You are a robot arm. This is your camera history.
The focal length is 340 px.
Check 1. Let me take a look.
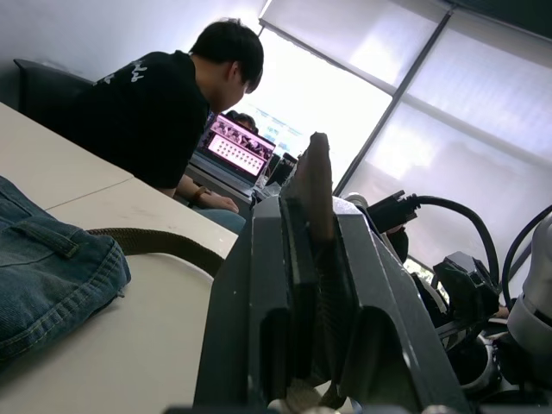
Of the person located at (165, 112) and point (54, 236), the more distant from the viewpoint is the person located at (165, 112).
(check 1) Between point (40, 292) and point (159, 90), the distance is 0.739m.
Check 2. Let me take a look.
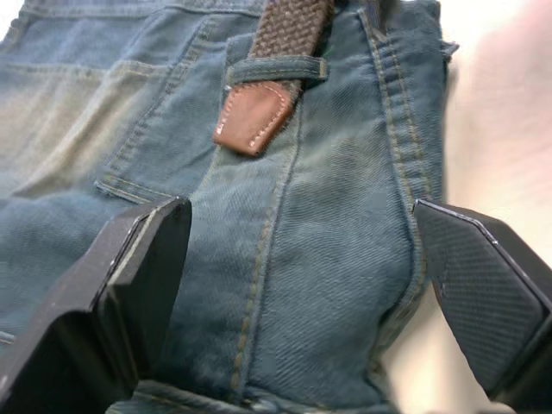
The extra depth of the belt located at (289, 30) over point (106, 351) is 0.114m.
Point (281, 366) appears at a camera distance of 0.096m.
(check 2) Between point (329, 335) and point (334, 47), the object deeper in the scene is point (334, 47).
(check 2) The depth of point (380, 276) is 0.106m.
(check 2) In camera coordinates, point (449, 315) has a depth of 0.083m.
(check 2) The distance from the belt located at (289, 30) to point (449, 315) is 0.151m.
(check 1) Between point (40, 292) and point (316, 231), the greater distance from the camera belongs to point (40, 292).
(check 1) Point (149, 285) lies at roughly 0.338m from the camera.
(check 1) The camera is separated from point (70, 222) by 0.348m.
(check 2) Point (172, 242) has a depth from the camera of 0.081m.
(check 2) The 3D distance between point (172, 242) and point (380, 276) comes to 0.064m.
